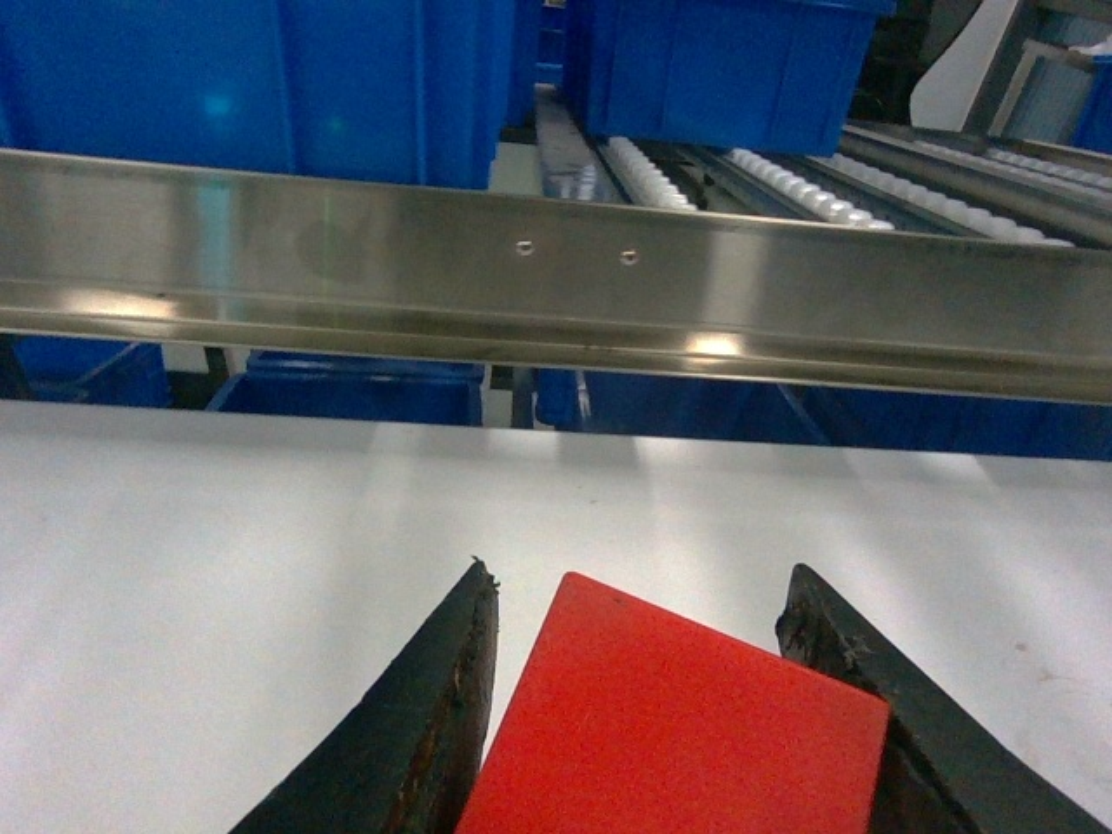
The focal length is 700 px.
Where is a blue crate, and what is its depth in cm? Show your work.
Position in the image: (761, 79)
Edge pixels: (565, 77), (857, 77)
Size in pixels = 857 − 565 = 292 px
Physical size ≈ 33.9 cm
Depth = focal length × physical size / size in pixels = 700 × 33.9 / 292 = 81.3 cm
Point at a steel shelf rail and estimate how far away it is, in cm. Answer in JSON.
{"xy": [125, 251], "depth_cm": 36.8}
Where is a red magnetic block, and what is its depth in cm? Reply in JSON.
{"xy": [650, 721], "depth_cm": 6.7}
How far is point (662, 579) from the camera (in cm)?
41.3
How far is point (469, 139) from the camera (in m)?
0.365
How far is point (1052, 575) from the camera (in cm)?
45.1
